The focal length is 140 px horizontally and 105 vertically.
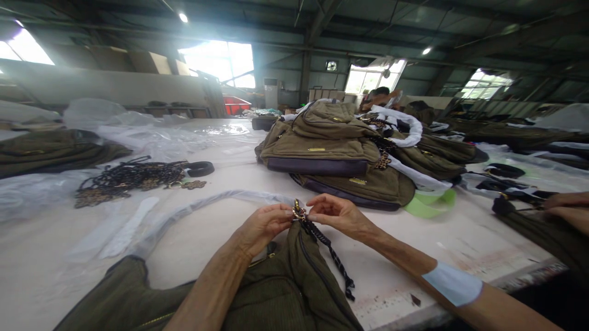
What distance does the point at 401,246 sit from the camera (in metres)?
0.216

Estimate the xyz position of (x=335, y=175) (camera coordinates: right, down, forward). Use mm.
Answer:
(102, 39, 371)

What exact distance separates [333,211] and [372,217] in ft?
0.480

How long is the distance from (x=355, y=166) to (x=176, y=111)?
2648 mm

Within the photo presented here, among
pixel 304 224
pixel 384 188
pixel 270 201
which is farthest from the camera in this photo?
pixel 384 188

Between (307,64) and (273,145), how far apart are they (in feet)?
22.608

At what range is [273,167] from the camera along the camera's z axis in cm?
39.5

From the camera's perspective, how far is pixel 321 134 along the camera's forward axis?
1.306ft

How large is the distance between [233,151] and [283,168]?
0.432 meters

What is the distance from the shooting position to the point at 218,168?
558 millimetres

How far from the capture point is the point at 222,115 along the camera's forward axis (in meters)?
2.351

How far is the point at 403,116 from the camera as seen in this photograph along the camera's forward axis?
1.626ft

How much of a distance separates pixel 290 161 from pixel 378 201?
0.265 metres

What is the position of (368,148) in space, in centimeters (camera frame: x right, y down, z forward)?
(19.6, -5.6, 38.3)

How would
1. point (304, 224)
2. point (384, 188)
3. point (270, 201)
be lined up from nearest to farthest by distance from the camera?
point (304, 224), point (270, 201), point (384, 188)

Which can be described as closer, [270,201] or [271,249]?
[271,249]

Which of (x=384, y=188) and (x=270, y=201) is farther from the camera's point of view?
(x=384, y=188)

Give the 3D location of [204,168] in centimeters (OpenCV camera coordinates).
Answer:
(-33.4, 2.2, 52.6)

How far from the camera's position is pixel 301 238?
226mm

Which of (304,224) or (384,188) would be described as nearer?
(304,224)

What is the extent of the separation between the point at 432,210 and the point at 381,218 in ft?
0.484

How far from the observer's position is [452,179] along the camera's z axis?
502mm

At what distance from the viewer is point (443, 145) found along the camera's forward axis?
1.375 feet
